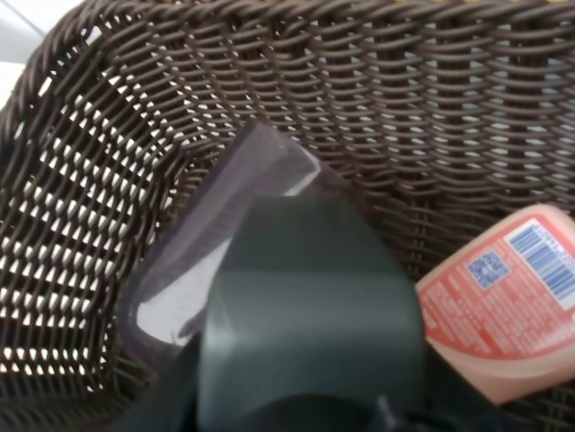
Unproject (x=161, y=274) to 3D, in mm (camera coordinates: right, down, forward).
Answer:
(-45, 19, 194)

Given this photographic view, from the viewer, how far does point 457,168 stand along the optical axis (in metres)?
0.22

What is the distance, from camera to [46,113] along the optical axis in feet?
0.79

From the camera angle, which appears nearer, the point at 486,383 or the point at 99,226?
the point at 486,383

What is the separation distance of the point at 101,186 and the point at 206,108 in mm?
65

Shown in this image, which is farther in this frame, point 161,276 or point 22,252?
point 22,252

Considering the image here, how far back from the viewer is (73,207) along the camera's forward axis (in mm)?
260

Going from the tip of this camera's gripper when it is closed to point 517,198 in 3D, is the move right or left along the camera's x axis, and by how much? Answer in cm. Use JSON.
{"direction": "right", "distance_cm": 8.6}

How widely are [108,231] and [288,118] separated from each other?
0.11 meters

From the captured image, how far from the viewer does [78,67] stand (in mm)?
244

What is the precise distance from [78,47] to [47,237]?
0.09 m

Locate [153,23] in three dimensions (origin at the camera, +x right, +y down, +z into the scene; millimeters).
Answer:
(-56, -83, 230)

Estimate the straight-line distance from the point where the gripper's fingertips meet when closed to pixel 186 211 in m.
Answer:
0.09

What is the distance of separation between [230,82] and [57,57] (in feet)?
0.25

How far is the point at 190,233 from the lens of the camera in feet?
0.63

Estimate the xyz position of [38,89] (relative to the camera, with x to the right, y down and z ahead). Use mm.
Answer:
(-106, -56, 235)

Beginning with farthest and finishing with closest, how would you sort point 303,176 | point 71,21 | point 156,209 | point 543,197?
point 156,209 > point 71,21 > point 543,197 > point 303,176

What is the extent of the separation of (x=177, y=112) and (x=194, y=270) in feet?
0.36

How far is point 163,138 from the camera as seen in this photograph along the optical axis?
11.17 inches

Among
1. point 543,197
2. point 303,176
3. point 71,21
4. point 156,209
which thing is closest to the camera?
point 303,176

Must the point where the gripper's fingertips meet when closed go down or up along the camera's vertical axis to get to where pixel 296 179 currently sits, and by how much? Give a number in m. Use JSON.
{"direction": "up", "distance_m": 0.044}

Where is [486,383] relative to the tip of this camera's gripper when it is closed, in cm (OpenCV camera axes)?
(6.2, 2.4, 6.3)

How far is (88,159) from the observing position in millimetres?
263

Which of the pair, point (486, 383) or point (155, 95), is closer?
point (486, 383)

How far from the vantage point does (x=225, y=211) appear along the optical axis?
0.19 metres

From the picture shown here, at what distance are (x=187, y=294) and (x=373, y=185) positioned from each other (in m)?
0.10

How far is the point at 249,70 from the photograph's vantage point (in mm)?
226
